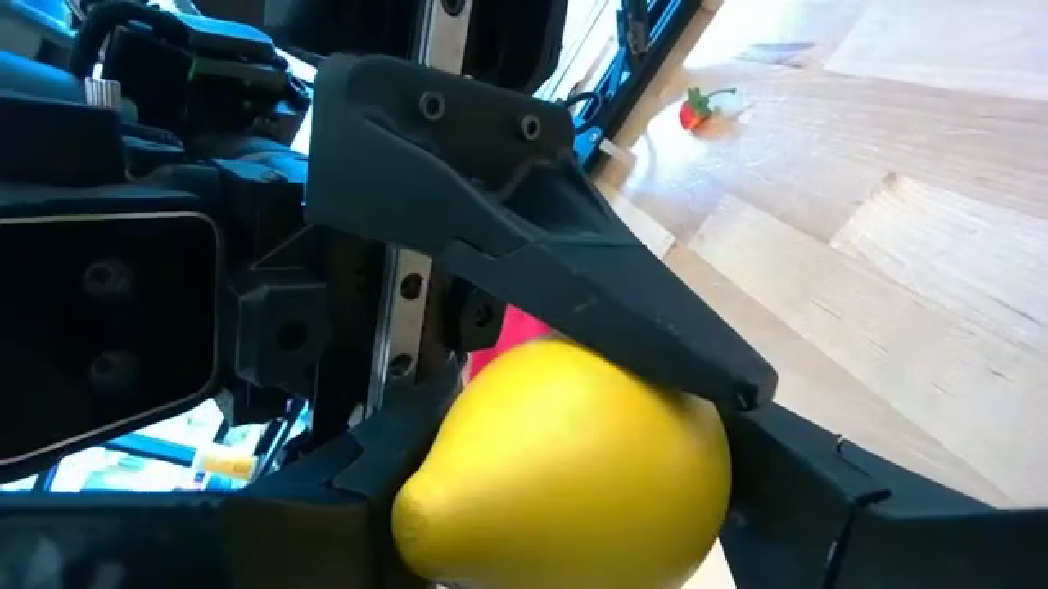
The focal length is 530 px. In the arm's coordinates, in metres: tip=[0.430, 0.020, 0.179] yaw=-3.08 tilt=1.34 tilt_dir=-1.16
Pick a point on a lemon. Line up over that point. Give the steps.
Lemon: at (565, 467)
Spot straight below the gripper: (1006, 575)
Error right in the image ≈ 0.019 m (as if seen from straight overhead; perspective puts the point's pixel left of the landing spot)
Error up in the image ≈ -0.031 m (as if seen from straight overhead; perspective puts the point's pixel above the landing spot)
Image right, in the arm's axes = (cos(yaw), sin(yaw)) = (cos(-3.08), sin(-3.08)) = (-0.998, -0.062)
Image up, in the arm's axes = (-sin(yaw), cos(yaw)) = (0.062, -0.998)
Move = error right * image right + error up * image up = 0.019 * (-0.998, -0.062) + (-0.031) * (0.062, -0.998) = (-0.021, 0.030) m
Target = tip + move = (0.430, 0.020) + (-0.021, 0.030) = (0.409, 0.050) m
Length of the move = sqrt((-0.021)^2 + 0.030^2) = 0.037 m
Lined up before the move (within 0.02 m)? 0.037 >= 0.02, so no
